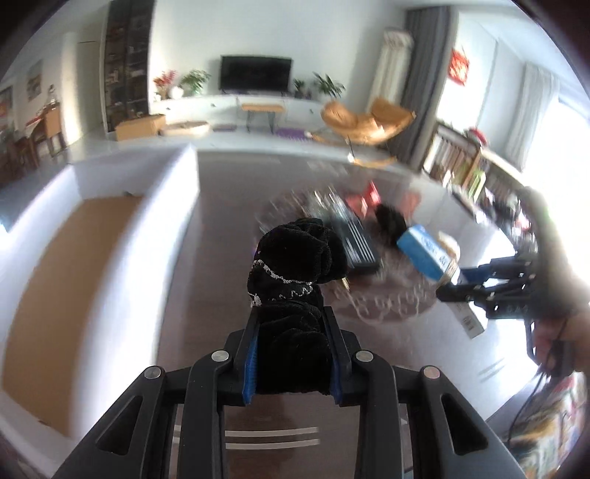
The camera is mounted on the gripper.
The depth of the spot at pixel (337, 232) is 32.9 centimeters.
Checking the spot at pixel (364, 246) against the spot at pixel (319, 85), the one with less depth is the spot at pixel (364, 246).
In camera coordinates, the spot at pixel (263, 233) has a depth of 36.0 centimeters.
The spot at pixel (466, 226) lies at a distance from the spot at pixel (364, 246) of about 46.1 centimeters.
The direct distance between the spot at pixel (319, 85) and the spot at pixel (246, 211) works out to 289.8 centimeters.
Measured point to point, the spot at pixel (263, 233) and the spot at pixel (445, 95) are 276.7 centimeters apart.
